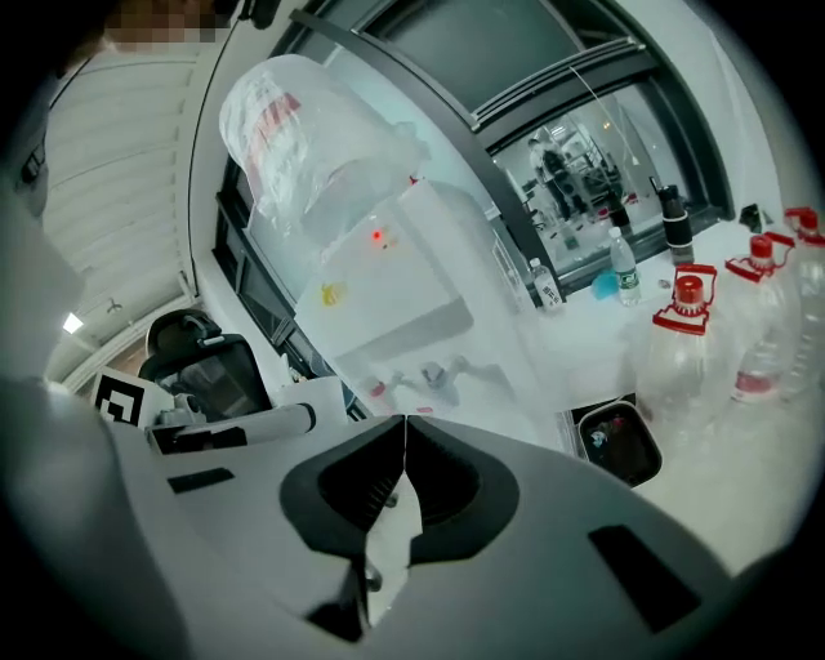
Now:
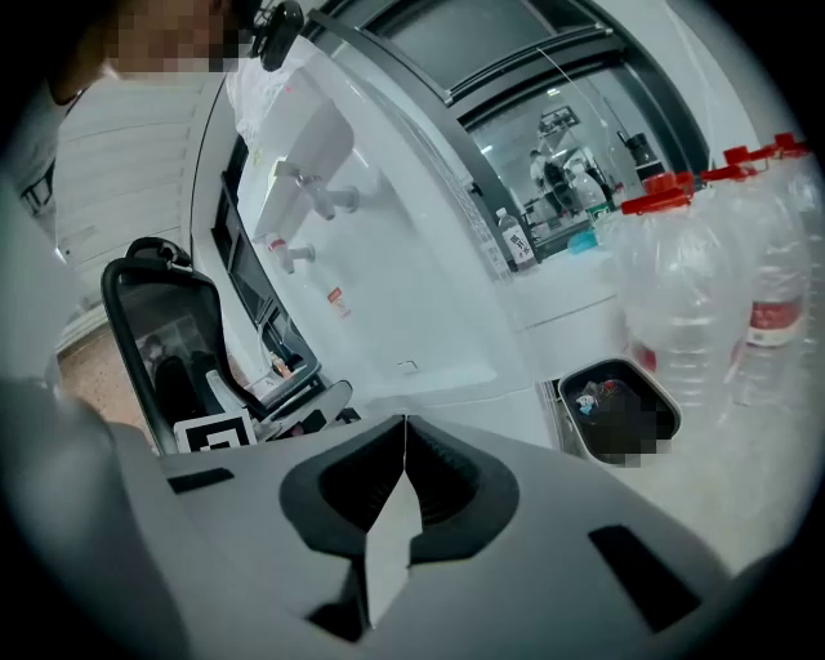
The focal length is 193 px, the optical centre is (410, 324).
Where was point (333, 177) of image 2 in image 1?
[438, 341]
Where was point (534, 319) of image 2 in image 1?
[561, 366]
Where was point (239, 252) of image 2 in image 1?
[246, 273]
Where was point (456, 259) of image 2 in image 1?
[545, 432]
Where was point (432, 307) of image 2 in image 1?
[514, 431]
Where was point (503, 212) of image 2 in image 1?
[537, 262]
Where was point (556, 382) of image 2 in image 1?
[573, 412]
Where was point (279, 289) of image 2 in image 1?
[366, 400]
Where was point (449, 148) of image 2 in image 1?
[475, 180]
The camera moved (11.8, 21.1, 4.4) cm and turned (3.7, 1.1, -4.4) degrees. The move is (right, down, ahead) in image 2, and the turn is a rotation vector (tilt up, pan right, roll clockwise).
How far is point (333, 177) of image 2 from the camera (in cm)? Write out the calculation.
In image 1: (438, 341)
Lens distortion: too large to triangulate
Estimated depth ≈ 18.7 cm
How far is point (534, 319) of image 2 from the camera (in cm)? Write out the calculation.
In image 1: (561, 366)
Lens distortion: too large to triangulate
Estimated depth ≈ 45.9 cm
